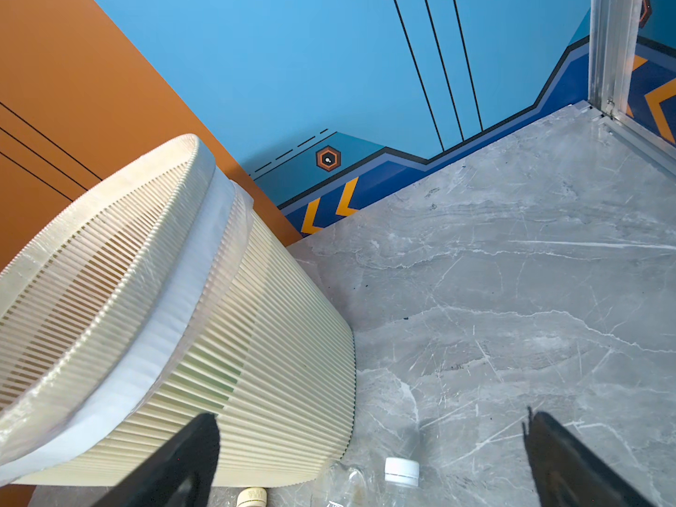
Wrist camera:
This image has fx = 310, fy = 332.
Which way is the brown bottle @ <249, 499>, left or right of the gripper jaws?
left
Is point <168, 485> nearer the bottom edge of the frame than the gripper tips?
yes
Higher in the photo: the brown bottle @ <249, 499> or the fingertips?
the fingertips
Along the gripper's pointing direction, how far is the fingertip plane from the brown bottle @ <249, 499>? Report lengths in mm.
136
